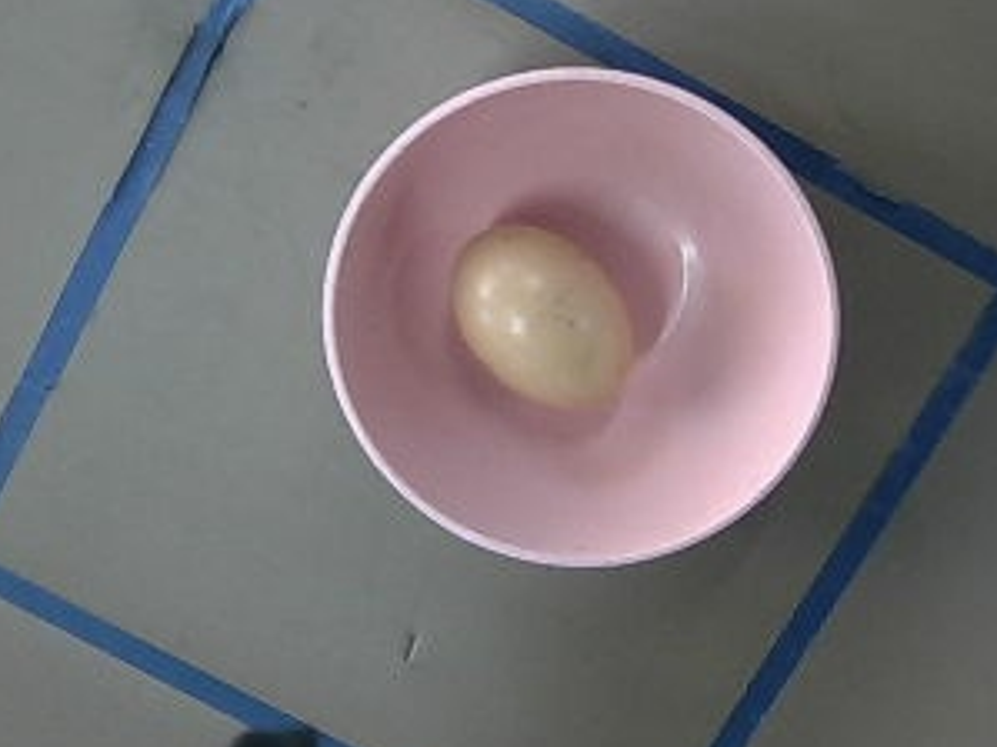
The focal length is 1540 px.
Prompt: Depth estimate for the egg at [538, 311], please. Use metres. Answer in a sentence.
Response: In this image, the depth of the egg at [538, 311] is roughly 0.42 metres.

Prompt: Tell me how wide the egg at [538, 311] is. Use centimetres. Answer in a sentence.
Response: The egg at [538, 311] is approximately 4 centimetres in width.

